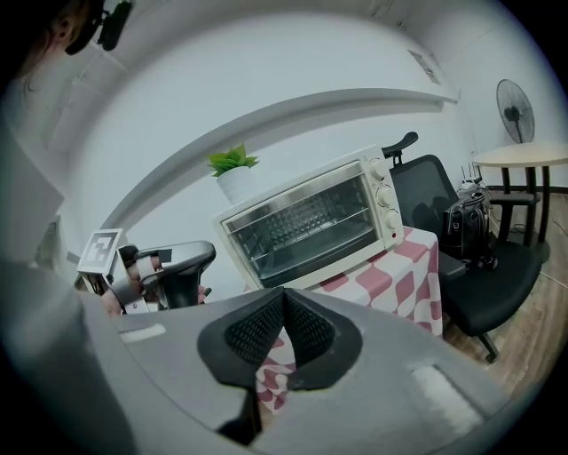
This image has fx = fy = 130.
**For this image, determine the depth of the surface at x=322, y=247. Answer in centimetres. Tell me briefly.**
The surface at x=322, y=247 has a depth from the camera of 32.0 cm.

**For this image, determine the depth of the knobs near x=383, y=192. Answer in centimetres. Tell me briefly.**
The knobs near x=383, y=192 has a depth from the camera of 25.2 cm.

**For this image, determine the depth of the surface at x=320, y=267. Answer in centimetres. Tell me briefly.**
The surface at x=320, y=267 has a depth from the camera of 31.4 cm.

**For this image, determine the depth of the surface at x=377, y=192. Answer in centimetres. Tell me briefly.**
The surface at x=377, y=192 has a depth from the camera of 26.0 cm.

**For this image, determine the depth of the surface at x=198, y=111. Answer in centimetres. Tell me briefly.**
The surface at x=198, y=111 has a depth from the camera of 55.5 cm.

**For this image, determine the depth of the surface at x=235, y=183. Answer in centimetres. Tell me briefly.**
The surface at x=235, y=183 has a depth from the camera of 34.2 cm.

